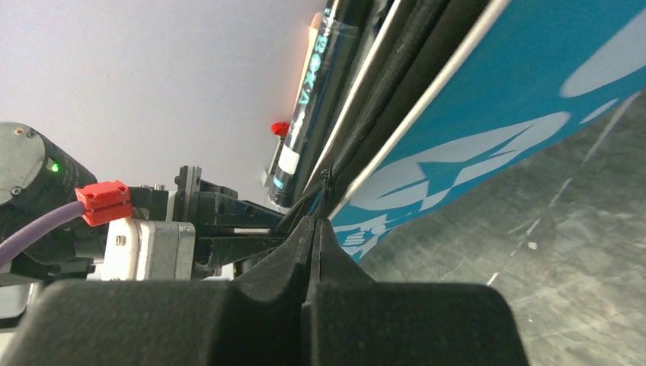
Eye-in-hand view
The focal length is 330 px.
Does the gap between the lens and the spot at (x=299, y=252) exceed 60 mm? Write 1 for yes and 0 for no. 1
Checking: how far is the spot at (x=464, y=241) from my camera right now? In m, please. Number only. 0.331
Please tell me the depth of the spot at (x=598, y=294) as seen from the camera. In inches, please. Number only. 9.1
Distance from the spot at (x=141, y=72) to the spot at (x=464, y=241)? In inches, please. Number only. 23.5
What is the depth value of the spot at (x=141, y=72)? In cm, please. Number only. 58.9
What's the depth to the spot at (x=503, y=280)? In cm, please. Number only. 29.1
